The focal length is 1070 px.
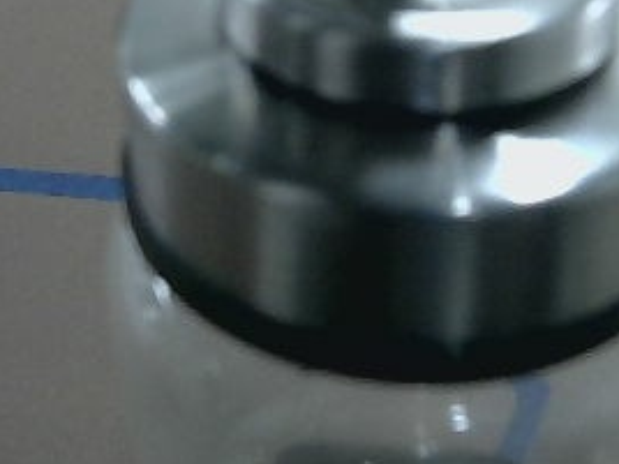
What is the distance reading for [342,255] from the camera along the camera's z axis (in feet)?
0.264

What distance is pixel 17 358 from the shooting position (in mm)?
273

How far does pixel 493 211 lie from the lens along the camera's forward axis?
0.077m

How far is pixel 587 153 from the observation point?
0.080m

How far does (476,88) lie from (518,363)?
0.074ft

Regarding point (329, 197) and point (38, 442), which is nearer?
point (329, 197)

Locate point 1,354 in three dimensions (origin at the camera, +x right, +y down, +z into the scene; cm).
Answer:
(-7.8, 3.1, 27.5)

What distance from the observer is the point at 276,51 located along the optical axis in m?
0.081

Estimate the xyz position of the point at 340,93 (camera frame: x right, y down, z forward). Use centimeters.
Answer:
(0.2, -1.0, 8.0)

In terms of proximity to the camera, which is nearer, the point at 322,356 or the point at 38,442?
the point at 322,356

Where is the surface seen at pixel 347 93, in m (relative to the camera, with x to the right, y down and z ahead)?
(0.003, -0.010, 0.080)

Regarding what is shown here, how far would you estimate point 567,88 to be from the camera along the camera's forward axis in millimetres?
83

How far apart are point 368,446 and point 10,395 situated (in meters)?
0.179

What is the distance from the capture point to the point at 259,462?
0.351 feet

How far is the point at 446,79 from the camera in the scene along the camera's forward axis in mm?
78

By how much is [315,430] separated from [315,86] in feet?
0.131

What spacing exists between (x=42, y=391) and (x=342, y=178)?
0.668 feet

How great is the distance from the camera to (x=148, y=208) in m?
0.090

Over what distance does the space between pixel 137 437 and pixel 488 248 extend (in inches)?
7.52
